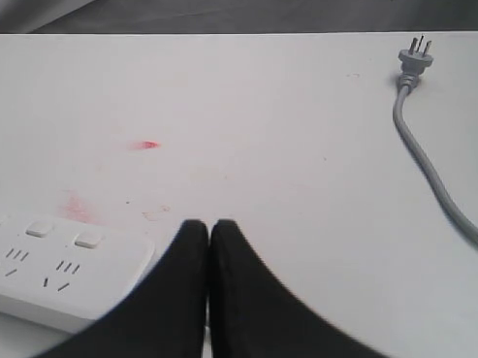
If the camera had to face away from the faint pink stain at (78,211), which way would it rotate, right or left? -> Right.
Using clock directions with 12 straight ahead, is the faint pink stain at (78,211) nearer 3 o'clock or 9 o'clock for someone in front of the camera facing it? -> 3 o'clock.
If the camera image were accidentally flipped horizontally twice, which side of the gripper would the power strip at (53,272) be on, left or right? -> Left.
